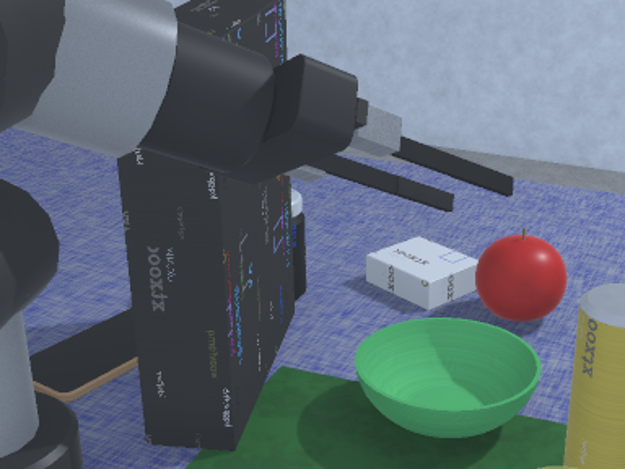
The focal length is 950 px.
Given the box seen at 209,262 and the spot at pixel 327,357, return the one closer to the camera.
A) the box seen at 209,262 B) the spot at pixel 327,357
A
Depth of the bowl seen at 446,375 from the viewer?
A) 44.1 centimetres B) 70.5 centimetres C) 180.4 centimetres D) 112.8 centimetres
B
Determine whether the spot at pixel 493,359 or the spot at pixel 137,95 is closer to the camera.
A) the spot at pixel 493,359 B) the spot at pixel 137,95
B
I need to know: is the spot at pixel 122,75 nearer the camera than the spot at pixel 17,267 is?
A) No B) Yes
B
